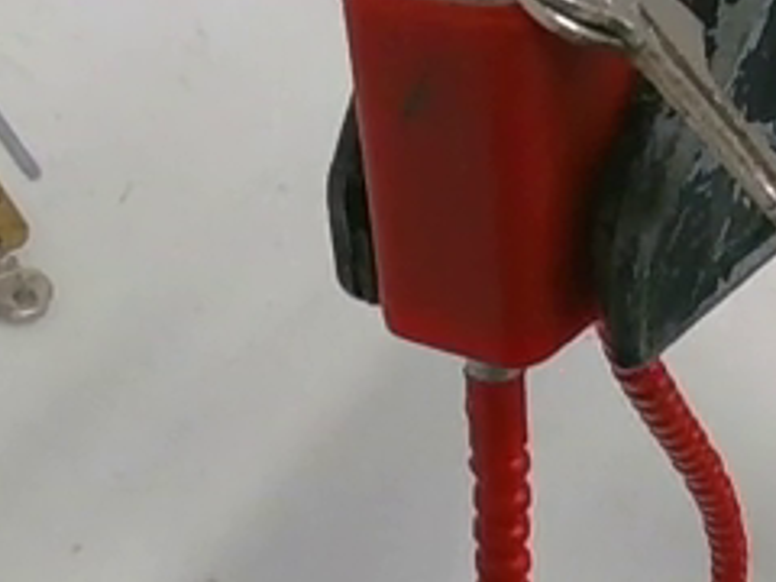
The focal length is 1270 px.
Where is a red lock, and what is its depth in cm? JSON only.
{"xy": [489, 118], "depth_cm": 9.5}
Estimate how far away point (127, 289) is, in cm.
42.2
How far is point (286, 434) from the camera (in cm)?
41.2
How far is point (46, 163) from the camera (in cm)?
44.0
